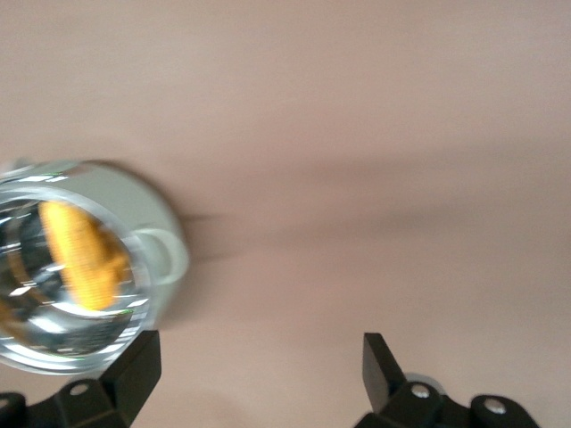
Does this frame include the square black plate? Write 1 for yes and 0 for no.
0
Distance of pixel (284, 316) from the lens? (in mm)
552 mm
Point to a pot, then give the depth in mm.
(147, 215), 438 mm
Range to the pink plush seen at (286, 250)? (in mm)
Not found
